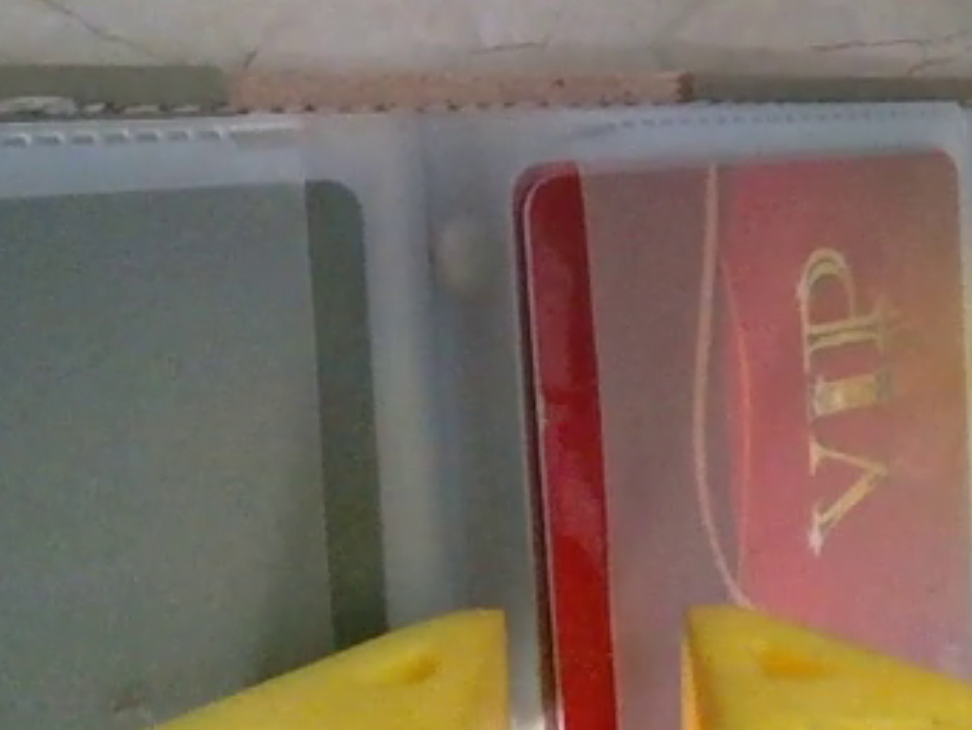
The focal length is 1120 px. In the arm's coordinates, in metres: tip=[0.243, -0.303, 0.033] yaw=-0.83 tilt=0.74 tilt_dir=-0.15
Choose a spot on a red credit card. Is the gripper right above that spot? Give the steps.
Red credit card: pixel (751, 360)
Going straight down, the gripper lands at: (570, 653)
Error right in the picture ≈ 0.020 m
Error up in the picture ≈ 0.024 m
Picture right, in the arm's axes = (cos(yaw), sin(yaw)) = (cos(-0.83), sin(-0.83)) = (0.675, -0.738)
Picture up, in the arm's axes = (-sin(yaw), cos(yaw)) = (0.738, 0.675)
Move = error right * picture right + error up * picture up = 0.020 * (0.675, -0.738) + 0.024 * (0.738, 0.675) = (0.031, 0.001) m
New position = tip + move = (0.243, -0.303) + (0.031, 0.001) = (0.274, -0.302) m
Distance to move = sqrt(0.031^2 + 0.001^2) = 0.031 m
Lined up (within 0.02 m)? 0.031 >= 0.02, so no
